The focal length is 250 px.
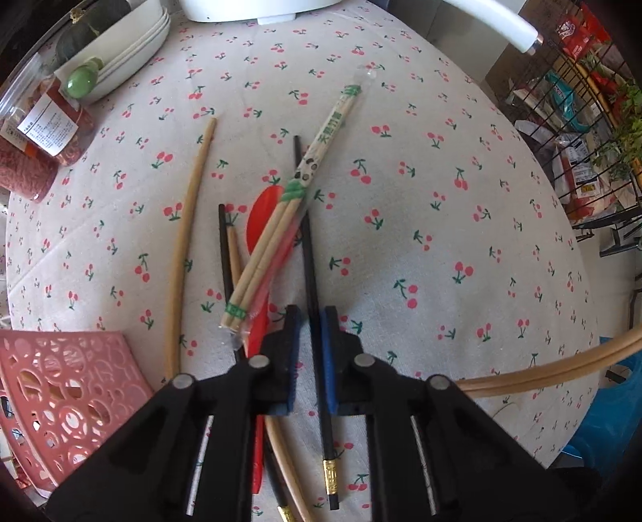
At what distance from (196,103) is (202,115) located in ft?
0.06

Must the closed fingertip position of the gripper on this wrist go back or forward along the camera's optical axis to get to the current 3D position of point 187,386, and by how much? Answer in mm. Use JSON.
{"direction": "back", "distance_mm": 67}

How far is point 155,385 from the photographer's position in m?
0.11

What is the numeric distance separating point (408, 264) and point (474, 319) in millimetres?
59

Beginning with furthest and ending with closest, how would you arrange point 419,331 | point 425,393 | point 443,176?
point 443,176 → point 419,331 → point 425,393

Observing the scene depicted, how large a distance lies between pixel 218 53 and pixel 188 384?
10.24 inches

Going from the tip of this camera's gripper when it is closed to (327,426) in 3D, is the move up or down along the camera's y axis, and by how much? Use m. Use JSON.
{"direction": "down", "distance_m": 0.060}

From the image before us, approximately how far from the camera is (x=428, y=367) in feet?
0.40

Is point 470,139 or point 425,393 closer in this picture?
point 425,393

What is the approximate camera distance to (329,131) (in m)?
0.14

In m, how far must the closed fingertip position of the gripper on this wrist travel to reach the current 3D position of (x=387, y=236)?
0.06

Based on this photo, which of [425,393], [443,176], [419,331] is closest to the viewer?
[425,393]

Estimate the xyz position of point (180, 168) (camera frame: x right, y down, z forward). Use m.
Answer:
(-0.087, -0.056, 0.142)

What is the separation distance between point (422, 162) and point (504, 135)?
0.382ft

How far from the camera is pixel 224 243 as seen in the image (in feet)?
0.43

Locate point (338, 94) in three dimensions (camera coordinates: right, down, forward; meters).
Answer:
(0.021, -0.119, 0.159)

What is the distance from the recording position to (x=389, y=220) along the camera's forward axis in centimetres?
13.9

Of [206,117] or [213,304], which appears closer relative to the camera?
[213,304]

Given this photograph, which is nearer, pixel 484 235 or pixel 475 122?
pixel 484 235

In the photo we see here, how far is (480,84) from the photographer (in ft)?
1.95

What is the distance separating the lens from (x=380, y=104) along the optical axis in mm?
158

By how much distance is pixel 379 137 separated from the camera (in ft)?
0.50

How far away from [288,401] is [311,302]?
0.203 feet

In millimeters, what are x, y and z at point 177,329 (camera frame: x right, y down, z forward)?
(-76, 44, 121)

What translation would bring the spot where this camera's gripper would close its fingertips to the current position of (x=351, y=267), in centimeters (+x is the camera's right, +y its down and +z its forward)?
(2.3, -2.6, 0.2)

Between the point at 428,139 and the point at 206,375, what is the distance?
0.21m

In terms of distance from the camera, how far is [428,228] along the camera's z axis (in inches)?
5.43
